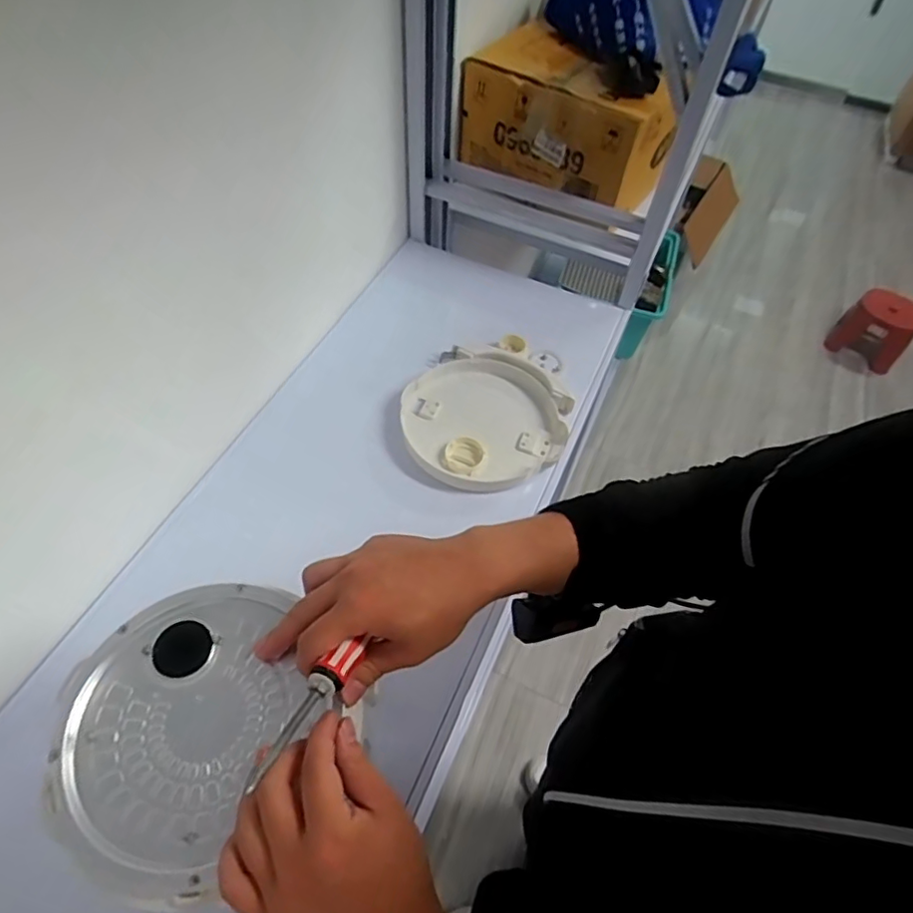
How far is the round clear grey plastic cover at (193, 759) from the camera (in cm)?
39.6
